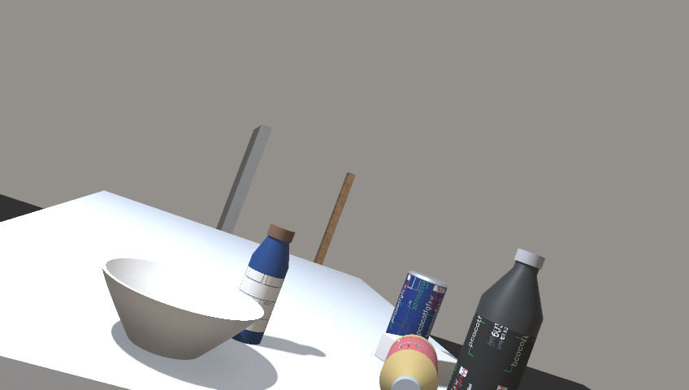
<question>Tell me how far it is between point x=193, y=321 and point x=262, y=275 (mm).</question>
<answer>About 157 millimeters.</answer>
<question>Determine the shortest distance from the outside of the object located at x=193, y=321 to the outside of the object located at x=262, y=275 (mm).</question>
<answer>About 23 millimeters.</answer>
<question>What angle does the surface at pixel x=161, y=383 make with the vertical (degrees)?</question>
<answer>About 90°.</answer>
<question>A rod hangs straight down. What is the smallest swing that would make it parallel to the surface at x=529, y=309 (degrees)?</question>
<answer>About 27°.</answer>
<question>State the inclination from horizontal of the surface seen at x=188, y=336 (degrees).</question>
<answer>About 53°.</answer>
